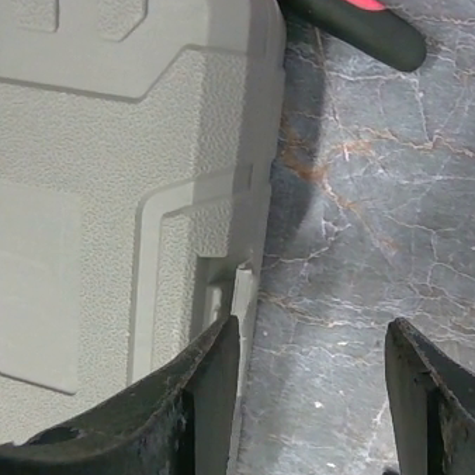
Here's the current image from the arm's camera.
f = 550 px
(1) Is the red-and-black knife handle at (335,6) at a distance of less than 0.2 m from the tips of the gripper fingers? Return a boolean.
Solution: true
